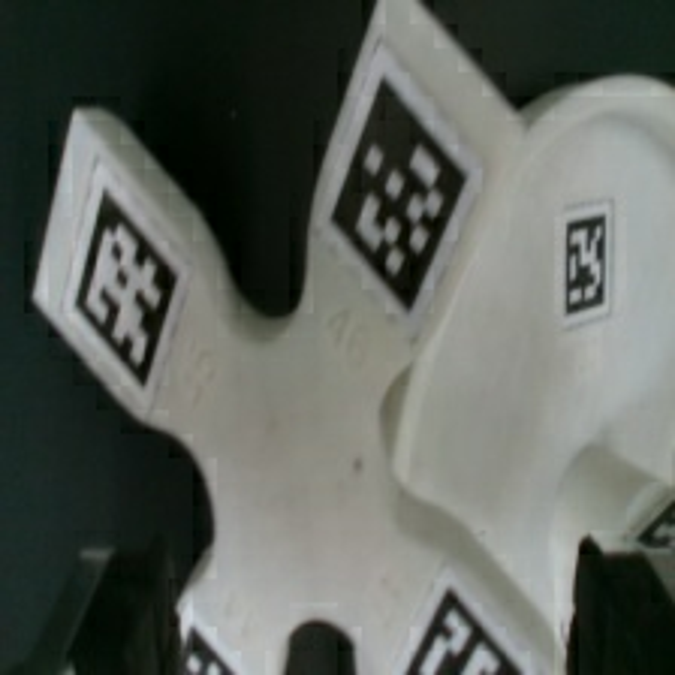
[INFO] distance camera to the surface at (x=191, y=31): 13.1 cm.
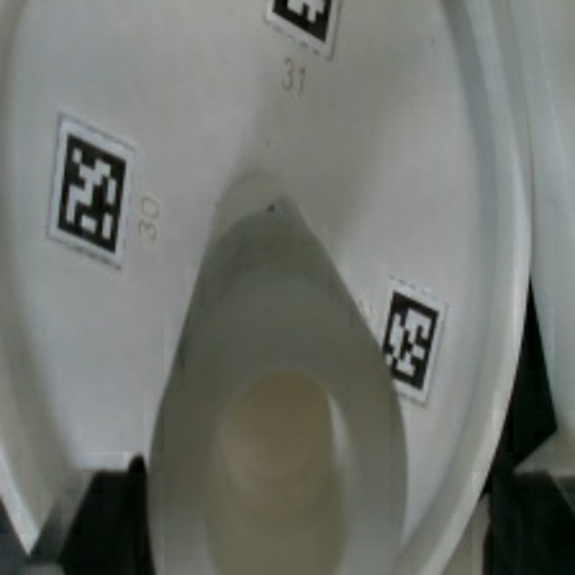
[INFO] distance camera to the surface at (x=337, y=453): 7.8 cm.
